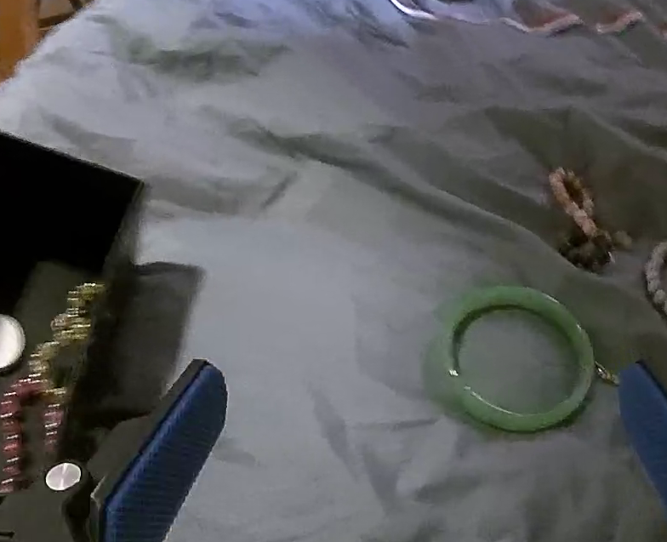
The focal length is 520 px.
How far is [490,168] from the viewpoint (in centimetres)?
29.4

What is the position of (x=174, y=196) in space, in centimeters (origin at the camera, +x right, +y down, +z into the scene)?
(-9.4, -4.2, 29.8)

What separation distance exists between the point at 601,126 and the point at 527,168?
61 millimetres

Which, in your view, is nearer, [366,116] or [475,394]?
[475,394]

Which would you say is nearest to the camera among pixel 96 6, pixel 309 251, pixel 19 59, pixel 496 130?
pixel 309 251

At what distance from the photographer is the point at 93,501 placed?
0.072 metres

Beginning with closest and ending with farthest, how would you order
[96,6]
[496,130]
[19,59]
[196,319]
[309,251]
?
[196,319] → [309,251] → [496,130] → [96,6] → [19,59]

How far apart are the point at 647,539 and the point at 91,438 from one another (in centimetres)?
23.3

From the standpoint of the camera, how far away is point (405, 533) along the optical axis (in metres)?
0.180

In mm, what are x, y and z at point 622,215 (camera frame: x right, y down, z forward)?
(174, -32, 282)

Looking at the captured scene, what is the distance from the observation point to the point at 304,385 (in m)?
0.224

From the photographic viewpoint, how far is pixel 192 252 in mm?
280

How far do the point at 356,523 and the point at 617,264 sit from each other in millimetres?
190

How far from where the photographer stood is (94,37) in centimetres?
33.2

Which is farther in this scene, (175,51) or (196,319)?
(175,51)

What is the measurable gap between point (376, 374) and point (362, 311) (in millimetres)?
35

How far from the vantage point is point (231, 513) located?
0.185 m

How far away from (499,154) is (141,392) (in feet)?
0.780

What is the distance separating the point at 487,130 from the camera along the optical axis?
312 millimetres

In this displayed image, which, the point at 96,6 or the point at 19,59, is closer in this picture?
the point at 96,6

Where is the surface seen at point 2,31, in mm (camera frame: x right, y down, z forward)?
(-399, -257, 474)

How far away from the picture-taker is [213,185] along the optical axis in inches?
11.77

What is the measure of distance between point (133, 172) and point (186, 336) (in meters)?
0.114
